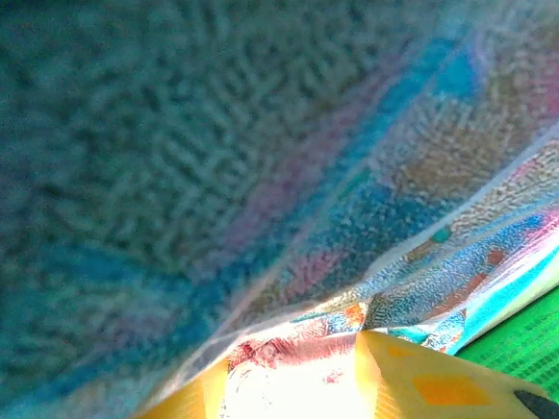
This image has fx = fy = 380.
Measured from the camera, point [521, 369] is 41 cm away.
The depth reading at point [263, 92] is 5 cm.
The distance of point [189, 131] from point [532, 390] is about 7 cm.
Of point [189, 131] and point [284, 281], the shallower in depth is point [189, 131].
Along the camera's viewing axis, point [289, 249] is 7 cm out.
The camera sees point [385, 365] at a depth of 7 cm.
